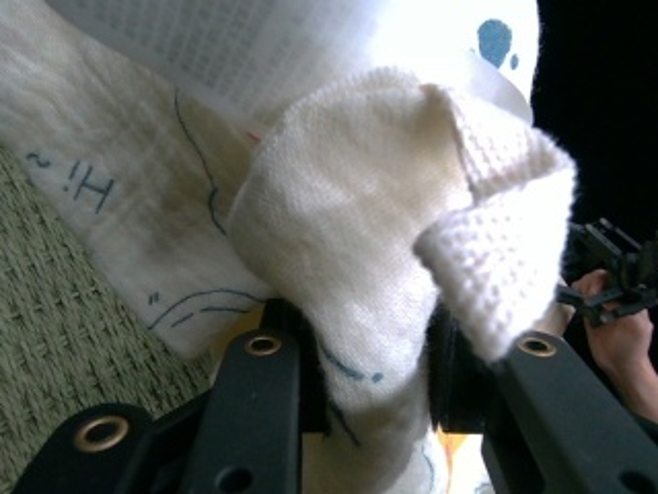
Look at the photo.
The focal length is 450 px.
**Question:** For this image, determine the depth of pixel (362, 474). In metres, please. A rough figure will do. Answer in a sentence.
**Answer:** From the lens, pixel (362, 474) is about 0.08 m away.

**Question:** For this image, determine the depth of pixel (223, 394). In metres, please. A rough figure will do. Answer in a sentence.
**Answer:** From the lens, pixel (223, 394) is about 0.06 m away.

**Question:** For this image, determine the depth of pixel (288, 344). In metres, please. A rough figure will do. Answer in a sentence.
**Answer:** From the lens, pixel (288, 344) is about 0.08 m away.

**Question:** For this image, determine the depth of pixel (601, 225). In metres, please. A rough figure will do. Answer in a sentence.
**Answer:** From the lens, pixel (601, 225) is about 0.53 m away.

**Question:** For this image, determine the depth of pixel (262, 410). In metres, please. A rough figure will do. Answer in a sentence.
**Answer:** From the lens, pixel (262, 410) is about 0.06 m away.

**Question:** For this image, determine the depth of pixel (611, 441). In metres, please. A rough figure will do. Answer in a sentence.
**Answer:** From the lens, pixel (611, 441) is about 0.05 m away.

